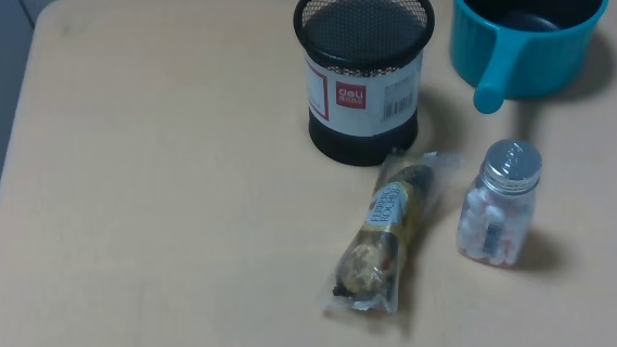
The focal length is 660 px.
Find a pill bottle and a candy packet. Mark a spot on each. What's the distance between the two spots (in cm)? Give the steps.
Pill bottle: pixel (499, 218), depth ≈ 38.6 cm
Candy packet: pixel (383, 238), depth ≈ 39.6 cm
Gap across the image ≈ 6.8 cm
Depth gap = 39.6 - 38.6 = 1.0 cm
Straight-line distance = √(gap across the image² + depth gap²) = √(6.8² + 1.0²) = 6.9 cm
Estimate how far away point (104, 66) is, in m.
0.56
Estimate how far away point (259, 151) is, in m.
0.49
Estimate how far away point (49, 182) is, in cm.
48.2
